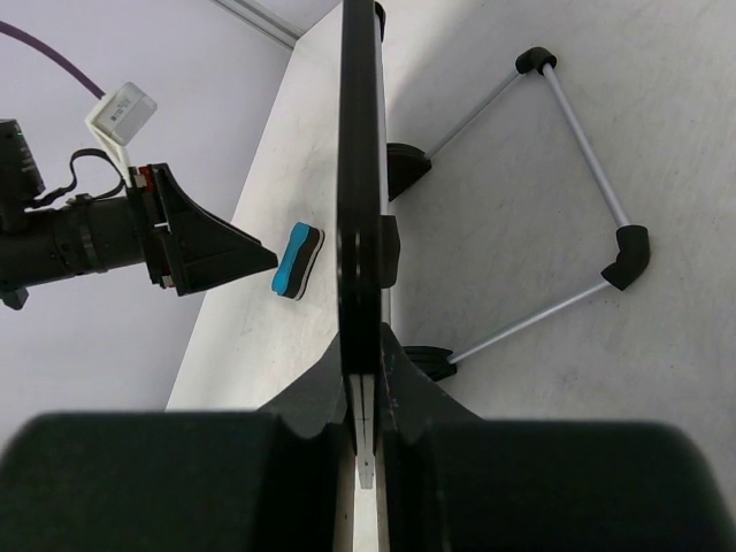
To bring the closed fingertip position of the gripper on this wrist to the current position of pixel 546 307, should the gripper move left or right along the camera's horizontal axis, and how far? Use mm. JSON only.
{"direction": "right", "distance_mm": 81}

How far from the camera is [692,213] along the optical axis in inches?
6.39

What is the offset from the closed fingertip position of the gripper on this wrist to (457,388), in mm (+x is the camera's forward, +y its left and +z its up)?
(83, -47, -37)

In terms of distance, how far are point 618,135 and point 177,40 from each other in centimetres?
73.2

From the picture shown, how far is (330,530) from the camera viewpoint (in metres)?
0.066

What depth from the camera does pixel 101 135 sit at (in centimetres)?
32.8

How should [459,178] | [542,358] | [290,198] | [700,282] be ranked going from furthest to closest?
[290,198] > [459,178] > [542,358] > [700,282]

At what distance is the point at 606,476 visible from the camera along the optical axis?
3.0cm

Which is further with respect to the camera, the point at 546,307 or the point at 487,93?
the point at 487,93

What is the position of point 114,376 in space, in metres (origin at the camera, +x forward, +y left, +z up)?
(0.731, 0.418, -0.155)

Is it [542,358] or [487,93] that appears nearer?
[542,358]

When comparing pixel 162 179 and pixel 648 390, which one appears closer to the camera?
pixel 648 390

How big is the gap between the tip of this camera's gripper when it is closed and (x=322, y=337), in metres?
0.228

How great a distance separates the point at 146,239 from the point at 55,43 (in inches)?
19.95

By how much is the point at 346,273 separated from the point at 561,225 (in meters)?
0.159

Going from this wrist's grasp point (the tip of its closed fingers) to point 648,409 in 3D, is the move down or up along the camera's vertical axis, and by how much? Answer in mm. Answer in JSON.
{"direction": "down", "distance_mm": 27}

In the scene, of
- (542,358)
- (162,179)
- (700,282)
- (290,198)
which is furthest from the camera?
(290,198)

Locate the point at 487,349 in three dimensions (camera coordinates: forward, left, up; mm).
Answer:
(224, -59, -33)

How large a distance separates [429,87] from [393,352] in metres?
0.290

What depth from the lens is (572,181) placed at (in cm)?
21.0

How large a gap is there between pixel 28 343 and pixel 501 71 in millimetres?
743

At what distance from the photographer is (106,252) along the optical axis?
1.121 feet

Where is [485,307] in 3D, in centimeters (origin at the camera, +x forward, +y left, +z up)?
(23.1, -6.0, -1.3)

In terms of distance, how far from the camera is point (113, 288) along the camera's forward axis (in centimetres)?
71.2

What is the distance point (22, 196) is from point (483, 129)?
0.316 metres

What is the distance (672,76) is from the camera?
18.4 centimetres

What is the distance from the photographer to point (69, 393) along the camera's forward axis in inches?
27.66
